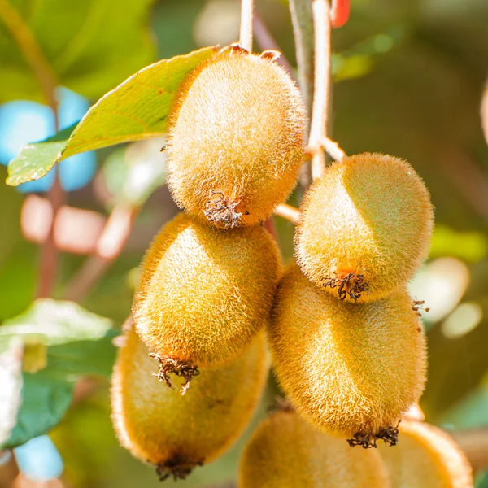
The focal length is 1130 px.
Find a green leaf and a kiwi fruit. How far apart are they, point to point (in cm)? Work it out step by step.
Green leaf: at (115, 117), depth: about 42.0 cm
Kiwi fruit: at (235, 138), depth: about 37.3 cm
Offset across the image: about 4.7 cm
Depth offset = 42.0 - 37.3 = 4.7 cm
Straight-line distance = sqrt(offset across the image^2 + depth offset^2) = sqrt(4.7^2 + 4.7^2) = 6.6 cm
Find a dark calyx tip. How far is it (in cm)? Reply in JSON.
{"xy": [374, 437], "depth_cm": 39.8}
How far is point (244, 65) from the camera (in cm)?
39.2
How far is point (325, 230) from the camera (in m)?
0.377
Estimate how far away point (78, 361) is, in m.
0.512
